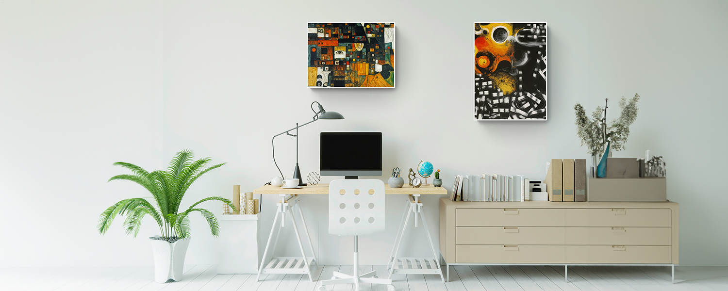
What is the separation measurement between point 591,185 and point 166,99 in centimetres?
371

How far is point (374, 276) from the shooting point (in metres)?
2.98

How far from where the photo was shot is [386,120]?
10.9 feet

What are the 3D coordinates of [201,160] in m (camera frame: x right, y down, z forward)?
(-1.35, 0.12, 3.05)

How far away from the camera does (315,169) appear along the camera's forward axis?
333 centimetres

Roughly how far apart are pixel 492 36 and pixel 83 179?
3879mm

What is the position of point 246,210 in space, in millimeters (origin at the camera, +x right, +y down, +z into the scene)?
(-997, 549, 3115)

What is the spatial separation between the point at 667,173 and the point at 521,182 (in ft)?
4.75

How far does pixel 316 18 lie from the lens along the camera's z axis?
3322 mm

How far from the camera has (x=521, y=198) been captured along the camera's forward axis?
2998mm

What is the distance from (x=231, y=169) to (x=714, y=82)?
4.40 metres

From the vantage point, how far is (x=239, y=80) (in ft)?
11.0

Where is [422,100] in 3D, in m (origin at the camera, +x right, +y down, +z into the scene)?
(0.53, -0.41, 3.31)

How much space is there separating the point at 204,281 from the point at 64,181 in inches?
65.3

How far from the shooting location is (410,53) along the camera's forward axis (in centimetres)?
331

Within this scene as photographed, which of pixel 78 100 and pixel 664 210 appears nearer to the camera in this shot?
pixel 664 210

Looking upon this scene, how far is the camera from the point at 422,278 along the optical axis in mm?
2973

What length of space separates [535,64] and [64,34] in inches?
166

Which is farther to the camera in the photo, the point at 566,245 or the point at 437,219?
the point at 437,219

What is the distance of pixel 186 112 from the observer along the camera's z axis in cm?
335
